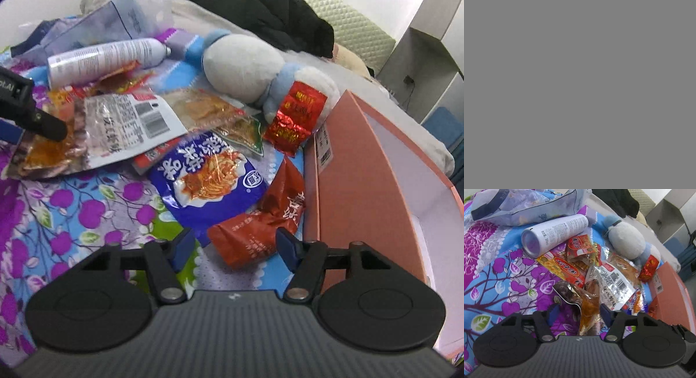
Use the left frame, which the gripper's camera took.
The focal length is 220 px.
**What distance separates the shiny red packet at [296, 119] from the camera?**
Close to 0.278 metres.

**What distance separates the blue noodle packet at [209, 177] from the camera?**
Close to 0.208 metres.

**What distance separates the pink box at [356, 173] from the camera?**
Close to 0.163 metres.

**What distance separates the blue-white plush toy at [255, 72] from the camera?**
Close to 0.278 metres.

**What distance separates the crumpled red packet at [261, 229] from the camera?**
Close to 0.173 metres.

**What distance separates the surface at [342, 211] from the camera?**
Close to 0.161 metres.

